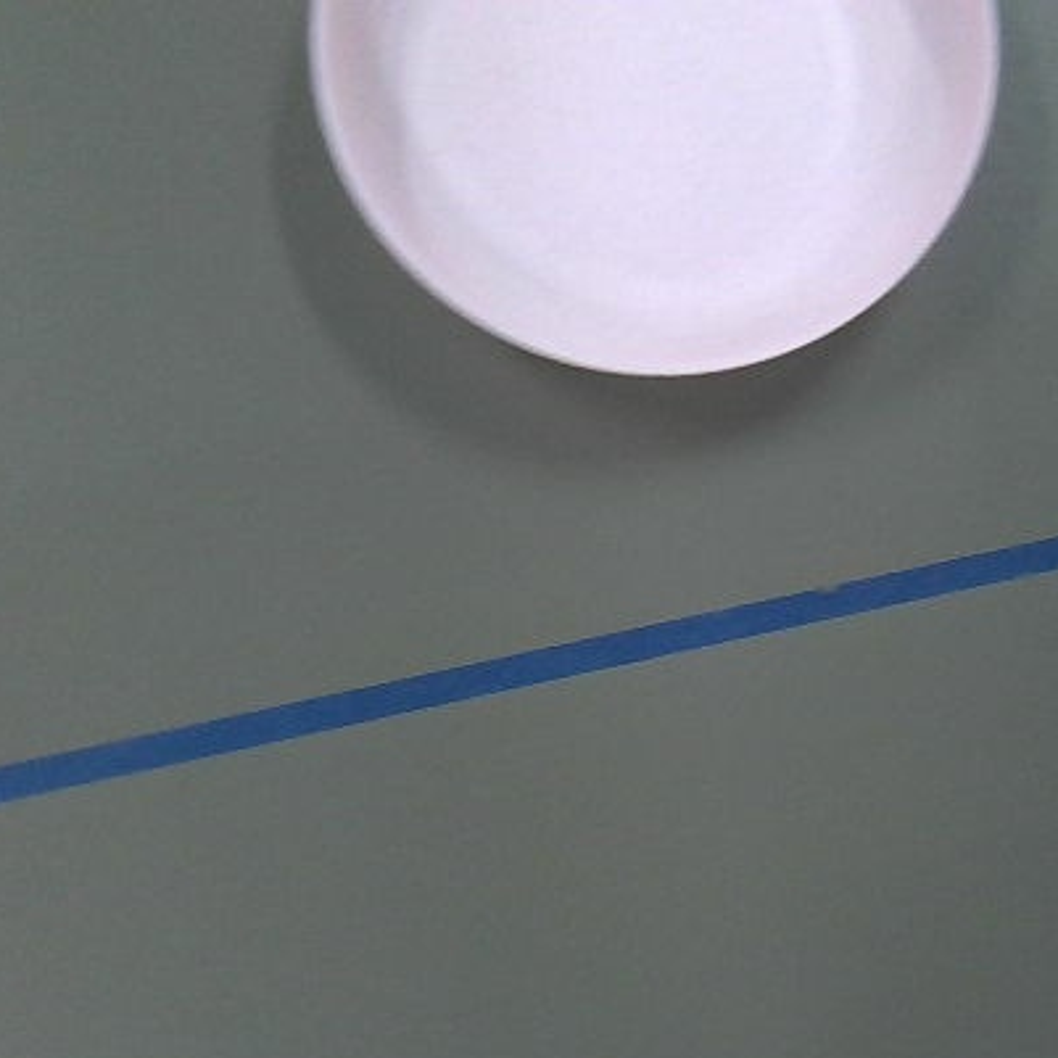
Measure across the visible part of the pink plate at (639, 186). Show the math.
True size ≈ 17.9 cm
Edges: (349, 187), (966, 187)
Size in the image = 966 - 349 = 617 px
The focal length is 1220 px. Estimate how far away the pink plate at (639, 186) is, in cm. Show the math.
Distance = focal length × true size / size in the image = 1220 × 17.9 / 617 = 35.4 cm
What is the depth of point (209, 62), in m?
0.362
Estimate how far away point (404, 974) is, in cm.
35.5
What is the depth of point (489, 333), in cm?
36.9
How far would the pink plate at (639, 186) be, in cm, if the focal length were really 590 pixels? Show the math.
Distance = focal length × true size / size in the image = 590 × 17.9 / 617 = 17.1 cm
